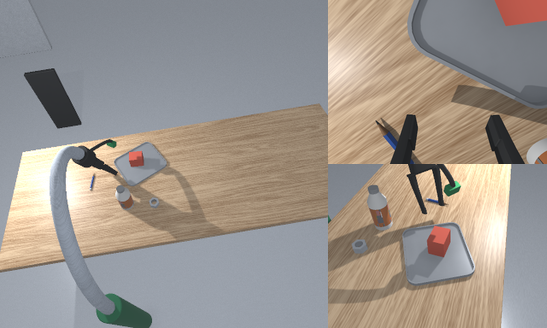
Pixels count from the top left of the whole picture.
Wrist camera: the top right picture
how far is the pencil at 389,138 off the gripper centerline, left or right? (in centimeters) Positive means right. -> -7.3
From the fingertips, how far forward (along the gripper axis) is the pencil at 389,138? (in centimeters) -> 1.3
